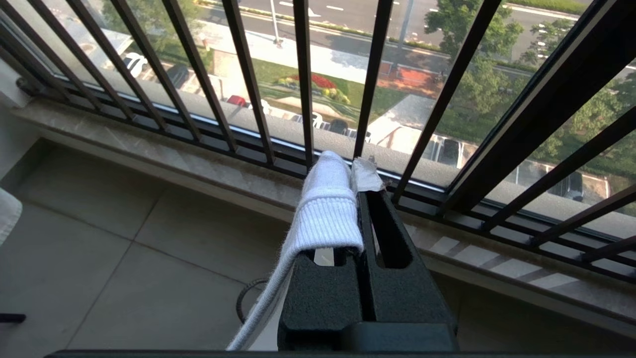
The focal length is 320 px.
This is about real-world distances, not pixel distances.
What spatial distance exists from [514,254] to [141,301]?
1.05 metres

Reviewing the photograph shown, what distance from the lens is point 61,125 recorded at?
91.5 cm

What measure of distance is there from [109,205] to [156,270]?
0.28 m

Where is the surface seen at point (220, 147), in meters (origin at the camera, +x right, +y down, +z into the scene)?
(-0.263, -0.091, 0.830)

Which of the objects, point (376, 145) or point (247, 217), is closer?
point (376, 145)

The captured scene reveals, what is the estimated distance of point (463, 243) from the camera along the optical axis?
80.7cm

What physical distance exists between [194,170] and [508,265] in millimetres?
838

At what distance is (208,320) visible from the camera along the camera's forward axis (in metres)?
0.95

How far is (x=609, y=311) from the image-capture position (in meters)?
0.74

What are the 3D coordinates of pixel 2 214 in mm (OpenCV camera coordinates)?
(-678, 66, 673)

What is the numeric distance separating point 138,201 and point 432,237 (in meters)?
0.91

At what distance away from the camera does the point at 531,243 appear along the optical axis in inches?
29.55

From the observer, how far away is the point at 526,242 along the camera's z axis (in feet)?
2.47

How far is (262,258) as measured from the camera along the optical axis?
0.99 metres

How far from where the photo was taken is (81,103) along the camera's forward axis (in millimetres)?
906
